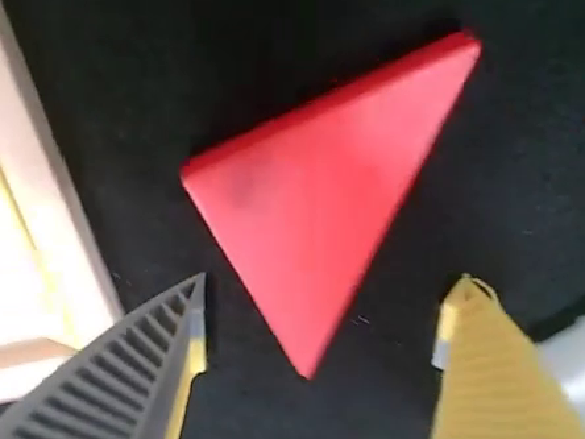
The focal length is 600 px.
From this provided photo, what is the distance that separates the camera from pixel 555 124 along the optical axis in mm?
147

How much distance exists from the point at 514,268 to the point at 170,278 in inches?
3.63

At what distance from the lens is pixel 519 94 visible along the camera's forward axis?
0.465 feet

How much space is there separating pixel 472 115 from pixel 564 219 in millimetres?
42

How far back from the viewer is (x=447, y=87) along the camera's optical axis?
0.427 ft

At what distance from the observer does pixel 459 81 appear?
130mm

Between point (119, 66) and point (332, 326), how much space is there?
0.283 feet

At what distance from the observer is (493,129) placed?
146mm

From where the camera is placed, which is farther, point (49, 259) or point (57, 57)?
point (49, 259)

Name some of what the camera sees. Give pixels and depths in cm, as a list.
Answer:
- red triangle (326, 183): 13.9 cm

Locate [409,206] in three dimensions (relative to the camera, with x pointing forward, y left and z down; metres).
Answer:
(0.154, -0.029, -0.003)

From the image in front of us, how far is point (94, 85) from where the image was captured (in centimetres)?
12.6

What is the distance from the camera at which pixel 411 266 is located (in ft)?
0.54

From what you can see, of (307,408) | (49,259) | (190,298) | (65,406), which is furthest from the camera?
(307,408)

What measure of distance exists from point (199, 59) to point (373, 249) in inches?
2.47

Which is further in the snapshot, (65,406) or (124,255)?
(124,255)

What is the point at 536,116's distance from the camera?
0.478 ft

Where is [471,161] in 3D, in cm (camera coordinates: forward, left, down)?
(14.9, -4.3, -1.4)
